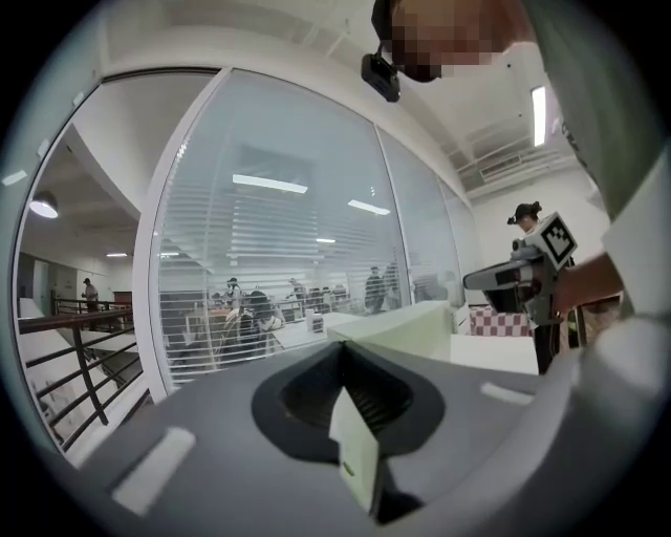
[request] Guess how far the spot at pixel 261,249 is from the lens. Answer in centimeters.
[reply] About 48.5 centimeters
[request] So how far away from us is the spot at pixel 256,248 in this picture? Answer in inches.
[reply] About 18.8 inches
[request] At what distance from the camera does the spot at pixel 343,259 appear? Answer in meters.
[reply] About 0.661 meters
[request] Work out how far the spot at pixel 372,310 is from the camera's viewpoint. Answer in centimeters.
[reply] About 70.8 centimeters
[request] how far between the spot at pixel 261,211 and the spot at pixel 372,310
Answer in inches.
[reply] About 24.4 inches
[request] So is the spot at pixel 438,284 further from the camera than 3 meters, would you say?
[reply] No
